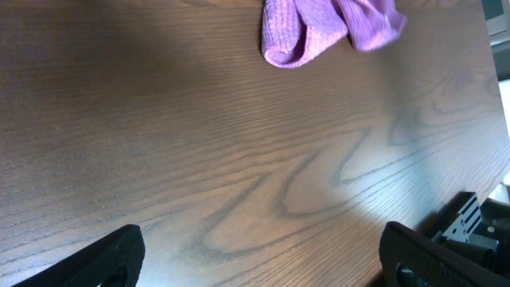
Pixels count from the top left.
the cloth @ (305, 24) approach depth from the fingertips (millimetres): 266
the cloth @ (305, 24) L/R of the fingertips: right
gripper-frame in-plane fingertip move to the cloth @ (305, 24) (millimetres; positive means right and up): [57, 65]
